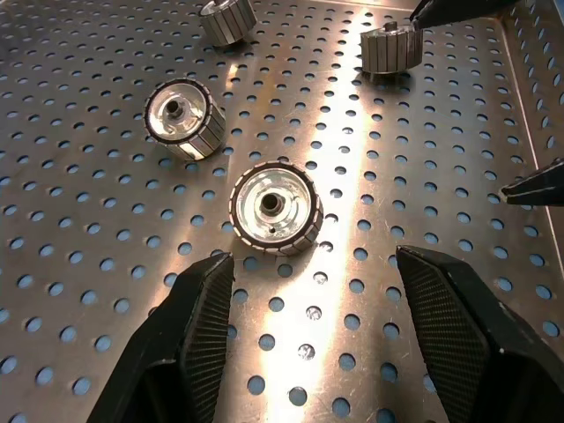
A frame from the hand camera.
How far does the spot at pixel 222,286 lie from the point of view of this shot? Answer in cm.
10.1cm
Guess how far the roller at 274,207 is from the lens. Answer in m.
0.139m
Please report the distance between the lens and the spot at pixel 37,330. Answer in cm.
13.5cm
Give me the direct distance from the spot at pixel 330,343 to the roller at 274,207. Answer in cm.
5.6cm
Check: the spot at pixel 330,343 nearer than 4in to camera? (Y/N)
N
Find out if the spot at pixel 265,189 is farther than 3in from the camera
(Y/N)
Y
